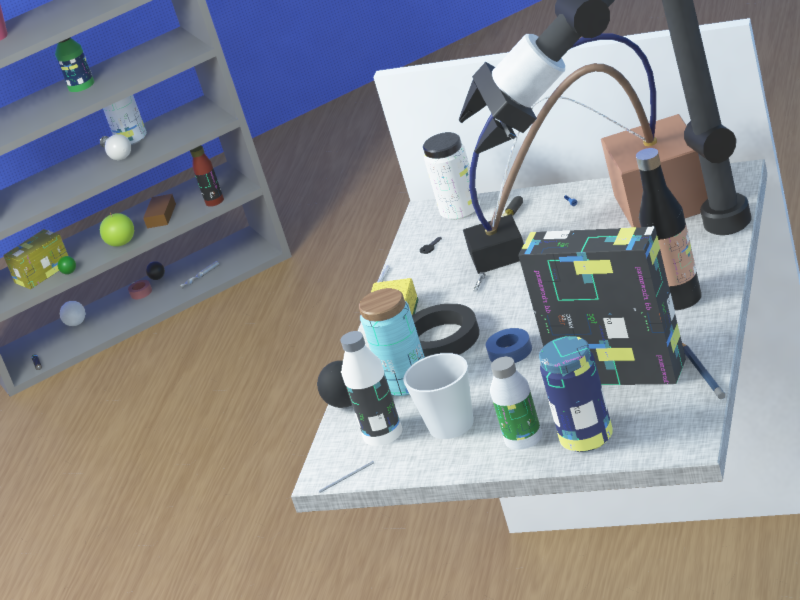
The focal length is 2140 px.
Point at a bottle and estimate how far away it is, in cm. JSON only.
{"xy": [369, 392], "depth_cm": 279.3}
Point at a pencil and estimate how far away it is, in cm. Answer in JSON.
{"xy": [704, 372], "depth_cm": 276.7}
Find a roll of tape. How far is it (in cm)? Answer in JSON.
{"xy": [443, 318], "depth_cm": 304.5}
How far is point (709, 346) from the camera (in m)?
2.831
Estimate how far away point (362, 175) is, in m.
5.079
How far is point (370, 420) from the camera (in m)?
2.817
